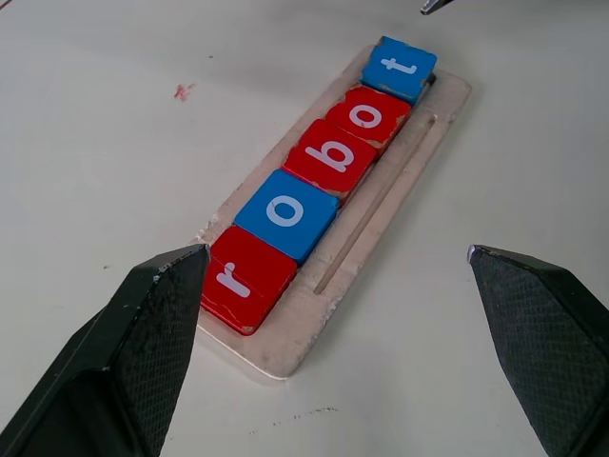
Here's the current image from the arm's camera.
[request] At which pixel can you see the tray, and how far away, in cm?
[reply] (420, 142), 17.9cm
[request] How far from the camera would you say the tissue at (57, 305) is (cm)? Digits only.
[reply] no tissue in this image
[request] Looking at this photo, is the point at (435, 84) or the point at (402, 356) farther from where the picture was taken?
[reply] point at (435, 84)
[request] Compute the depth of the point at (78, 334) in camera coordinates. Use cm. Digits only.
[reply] 6.2
